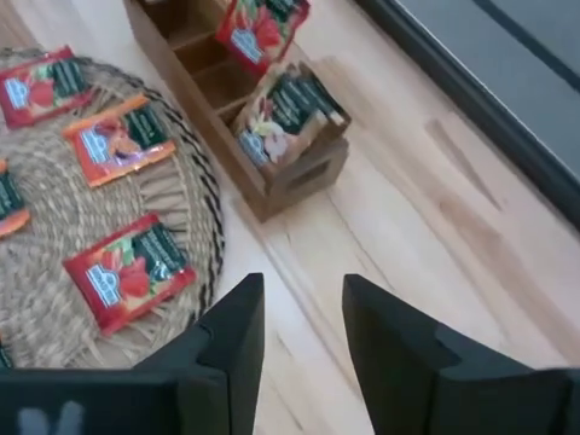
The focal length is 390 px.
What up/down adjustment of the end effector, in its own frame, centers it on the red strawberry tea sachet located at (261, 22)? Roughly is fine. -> 9 cm up
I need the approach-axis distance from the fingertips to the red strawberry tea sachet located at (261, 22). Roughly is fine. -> 25 cm
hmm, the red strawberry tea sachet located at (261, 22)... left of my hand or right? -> left
